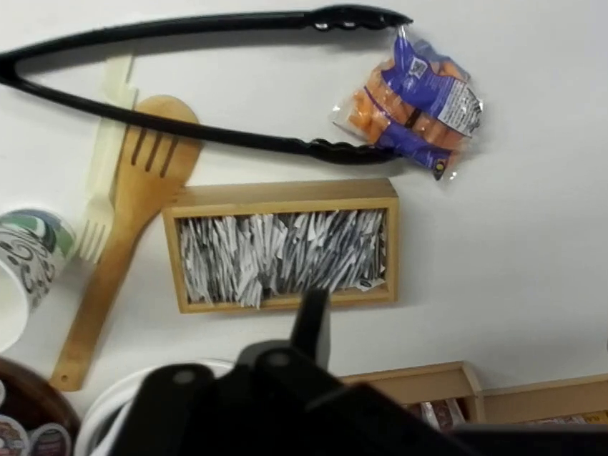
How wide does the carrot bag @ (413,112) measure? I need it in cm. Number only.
9.7
